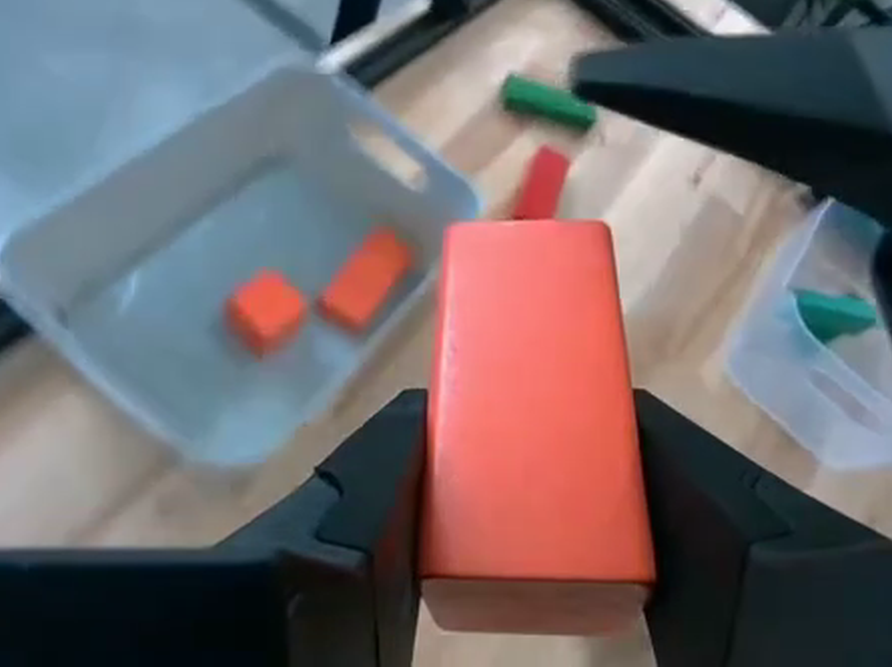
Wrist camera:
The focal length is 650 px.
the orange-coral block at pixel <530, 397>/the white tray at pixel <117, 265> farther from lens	The white tray
